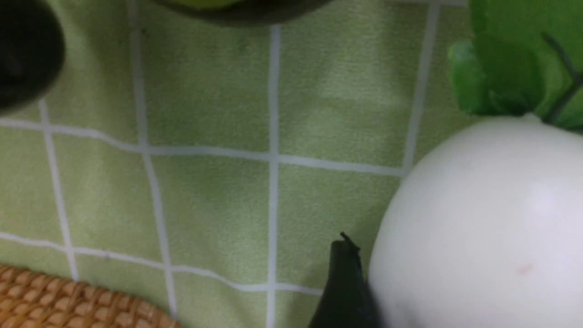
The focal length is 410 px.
Which one is deeper in the image, the surface at <452, 62> or the surface at <62, 17>? The surface at <62, 17>
Which is nearest the camera out of the surface at <18, 292> and the surface at <483, 276>? The surface at <483, 276>
In three-dimensional space, how far apart are the surface at <62, 17> and the surface at <69, 105> (centimeters)? 2.6 cm
The surface at <42, 159> is how far from the camera (centimeters)? 13.9 cm
Estimate how far from the lens the surface at <37, 200> is. Report lengths in centimeters. 14.6 cm
Would you say the surface at <69, 105> sits under 26 cm away from the camera? Yes
